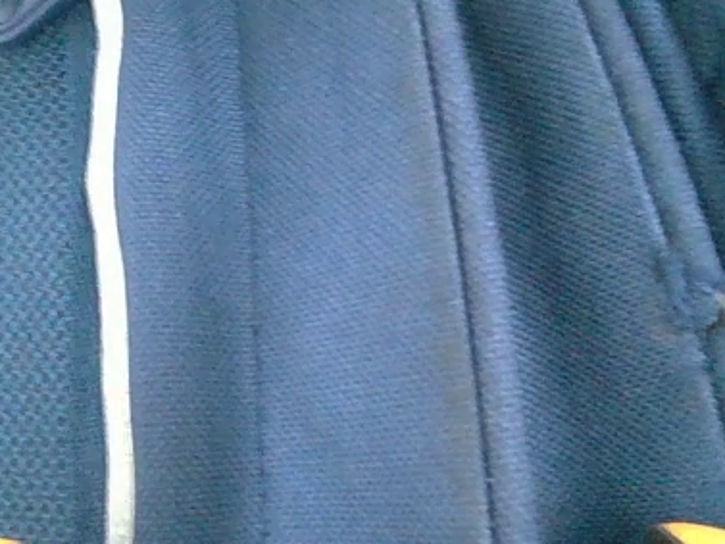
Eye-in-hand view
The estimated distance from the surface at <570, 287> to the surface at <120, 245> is 6.1cm.
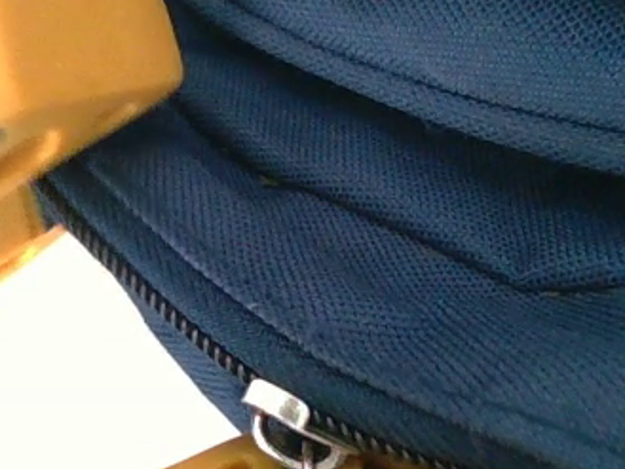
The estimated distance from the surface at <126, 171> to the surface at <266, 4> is 2.8cm.
